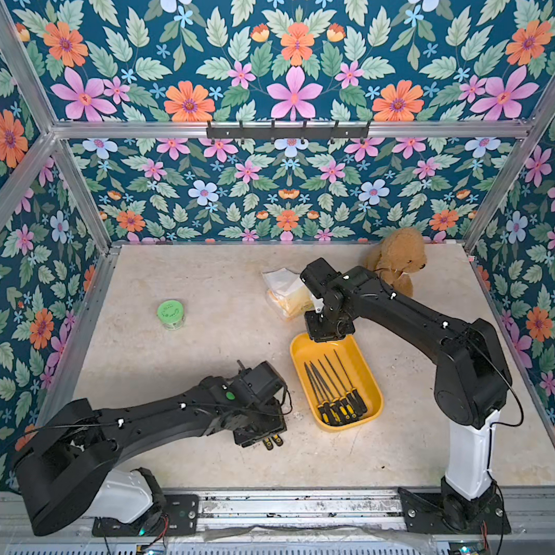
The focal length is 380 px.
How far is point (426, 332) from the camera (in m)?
0.547
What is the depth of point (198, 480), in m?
0.807
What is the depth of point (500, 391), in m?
0.531
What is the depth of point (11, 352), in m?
0.846
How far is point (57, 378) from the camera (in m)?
0.994
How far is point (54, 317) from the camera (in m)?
1.009
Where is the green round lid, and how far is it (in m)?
(171, 313), 1.005 m
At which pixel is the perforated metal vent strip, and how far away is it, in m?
(363, 552), 0.716 m
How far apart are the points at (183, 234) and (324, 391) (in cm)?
67.5
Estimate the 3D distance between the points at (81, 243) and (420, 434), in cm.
105.7
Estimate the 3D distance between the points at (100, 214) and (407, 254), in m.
0.909
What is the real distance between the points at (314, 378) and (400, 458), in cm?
25.2
